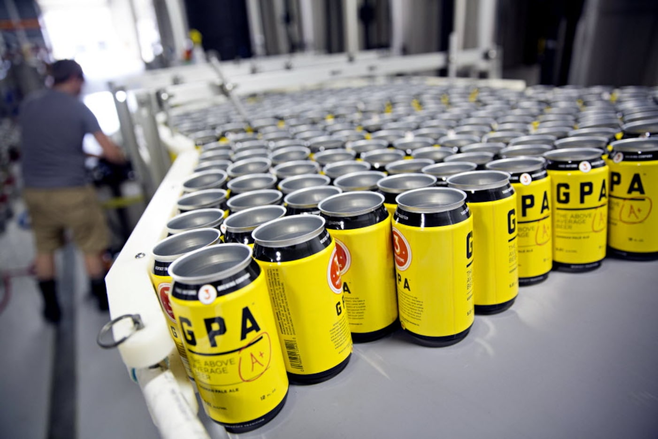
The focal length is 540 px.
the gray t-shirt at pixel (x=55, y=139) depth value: 348 cm
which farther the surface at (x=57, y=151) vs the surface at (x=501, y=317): the surface at (x=57, y=151)
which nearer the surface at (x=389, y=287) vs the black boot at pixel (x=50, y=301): the surface at (x=389, y=287)
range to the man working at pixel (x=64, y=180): 361 cm
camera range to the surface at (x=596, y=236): 181 cm
